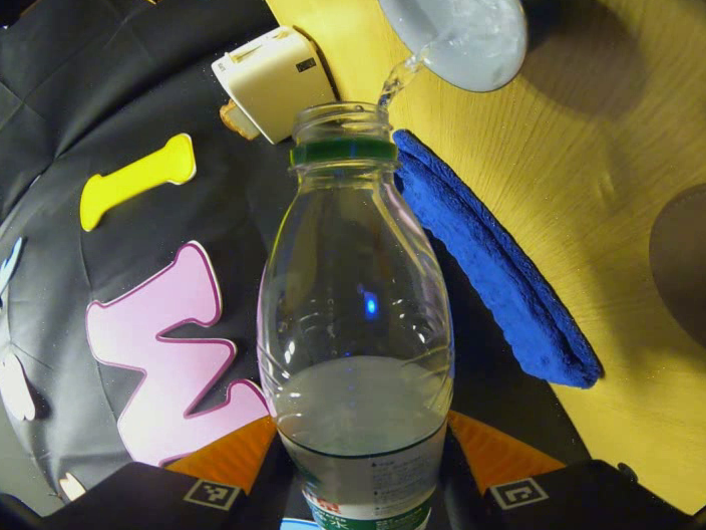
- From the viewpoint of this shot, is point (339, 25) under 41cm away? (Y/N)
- Y
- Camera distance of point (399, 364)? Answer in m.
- 0.084m
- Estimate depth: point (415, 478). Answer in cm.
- 8.7cm
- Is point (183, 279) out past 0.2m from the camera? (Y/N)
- Y
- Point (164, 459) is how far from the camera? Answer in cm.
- 33.3cm
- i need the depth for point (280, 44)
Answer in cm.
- 37.5cm
